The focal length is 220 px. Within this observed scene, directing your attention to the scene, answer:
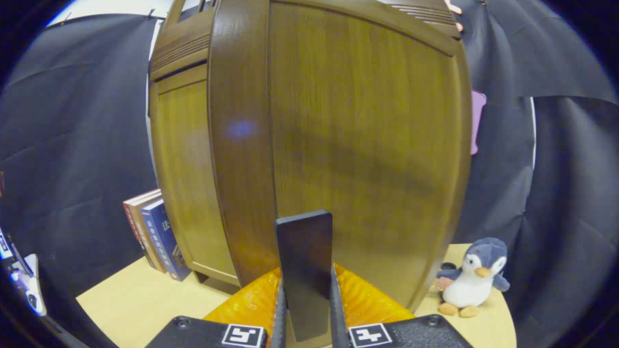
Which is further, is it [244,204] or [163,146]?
[163,146]

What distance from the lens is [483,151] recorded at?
653 mm

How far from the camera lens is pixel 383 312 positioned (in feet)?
0.244

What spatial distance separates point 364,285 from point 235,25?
0.664 ft

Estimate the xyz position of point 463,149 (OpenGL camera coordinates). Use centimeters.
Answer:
(19.3, 3.8, -22.2)

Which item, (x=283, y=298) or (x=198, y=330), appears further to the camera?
(x=283, y=298)

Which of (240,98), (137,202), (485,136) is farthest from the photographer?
(485,136)

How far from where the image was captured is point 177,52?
294 millimetres

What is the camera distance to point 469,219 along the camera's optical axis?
0.728 m

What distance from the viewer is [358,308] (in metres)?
0.081

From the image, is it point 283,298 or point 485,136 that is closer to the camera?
point 283,298

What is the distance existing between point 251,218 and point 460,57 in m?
0.317

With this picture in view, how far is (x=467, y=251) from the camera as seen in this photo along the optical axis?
35.1 centimetres

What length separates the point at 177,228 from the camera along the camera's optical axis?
1.368 ft

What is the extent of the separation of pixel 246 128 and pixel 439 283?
556mm

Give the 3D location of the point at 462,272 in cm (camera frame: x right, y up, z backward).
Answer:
(34.9, -24.7, -35.2)

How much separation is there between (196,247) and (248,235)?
372 millimetres

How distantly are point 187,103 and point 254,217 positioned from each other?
0.304m

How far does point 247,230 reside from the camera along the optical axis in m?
0.146

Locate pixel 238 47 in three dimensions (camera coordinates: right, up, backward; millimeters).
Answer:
(-45, 93, -112)

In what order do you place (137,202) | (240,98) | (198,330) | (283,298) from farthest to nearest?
(137,202)
(240,98)
(283,298)
(198,330)

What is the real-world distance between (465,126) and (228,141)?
0.265 metres

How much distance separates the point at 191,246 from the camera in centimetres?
42.3
